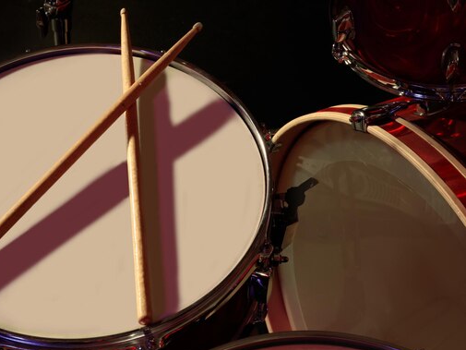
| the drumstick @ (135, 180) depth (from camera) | 1.29 meters. |
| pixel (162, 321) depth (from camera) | 1.18 meters. |
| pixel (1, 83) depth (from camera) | 1.42 meters. |
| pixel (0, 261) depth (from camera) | 1.25 meters. |
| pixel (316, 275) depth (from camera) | 1.63 meters. |
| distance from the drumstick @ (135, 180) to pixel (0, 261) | 0.18 meters. |
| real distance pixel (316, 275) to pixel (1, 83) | 0.54 meters. |
